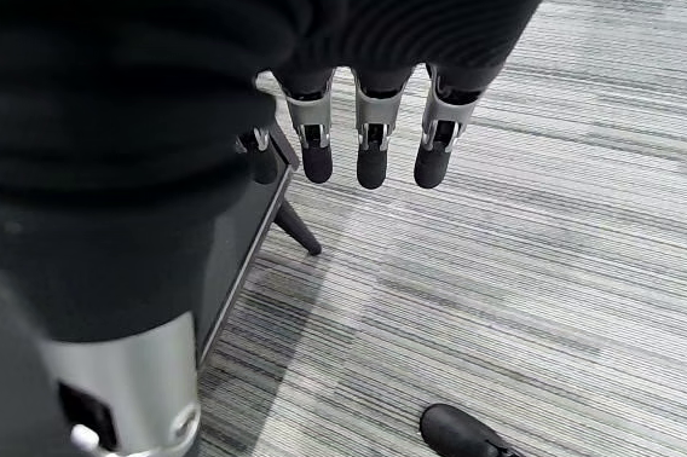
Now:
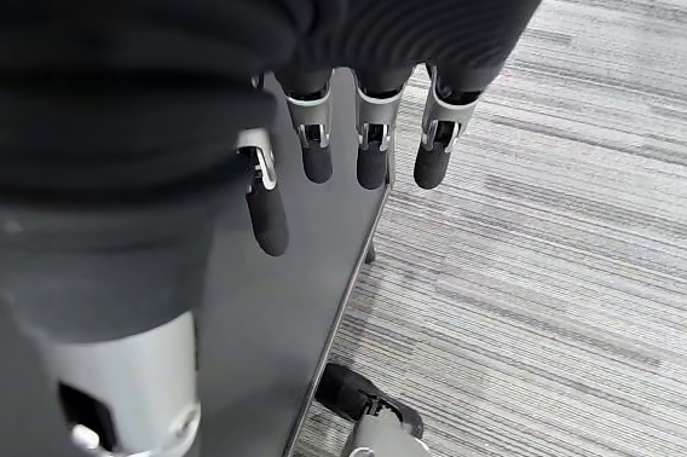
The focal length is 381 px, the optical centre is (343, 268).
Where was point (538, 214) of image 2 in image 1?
[480, 204]
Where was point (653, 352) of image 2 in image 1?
[593, 340]
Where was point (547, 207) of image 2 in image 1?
[488, 197]
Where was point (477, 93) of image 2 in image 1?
on the gripper
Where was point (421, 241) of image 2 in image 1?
[366, 233]
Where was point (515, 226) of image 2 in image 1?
[457, 217]
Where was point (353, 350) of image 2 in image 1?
[296, 340]
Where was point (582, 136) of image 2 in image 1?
[526, 127]
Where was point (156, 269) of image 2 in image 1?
on the gripper
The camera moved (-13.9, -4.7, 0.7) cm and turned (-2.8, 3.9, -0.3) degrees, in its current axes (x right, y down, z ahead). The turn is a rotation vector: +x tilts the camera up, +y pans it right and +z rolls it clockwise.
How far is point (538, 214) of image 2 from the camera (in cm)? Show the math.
Same point in image 1: (480, 204)
Lens distortion: small
With the camera's turn undone = (480, 204) rotated by (2.8, -3.9, 0.3) degrees = (453, 187)
Shift in x = 453 - 538 = -85 px
Pixels from centre = 453 - 343 = 110 px
Depth = (focal length * move right - pixels from centre * move ahead) / shift = (381 * (-13.9) - 110 * 0.7) / (-85) = (-5295.9 - 77) / (-85) = -5372.9 / (-85) = 63.2 cm
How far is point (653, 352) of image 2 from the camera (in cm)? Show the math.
Same point in image 1: (593, 340)
Lens distortion: small
With the camera's turn undone = (593, 340) rotated by (2.8, -3.9, 0.3) degrees = (555, 320)
Shift in x = 555 - 653 = -98 px
Pixels from centre = 555 - 343 = 212 px
Depth = (focal length * move right - pixels from centre * move ahead) / shift = (381 * (-13.9) - 212 * 0.7) / (-98) = (-5295.9 - 148.4) / (-98) = -5444.3 / (-98) = 55.6 cm
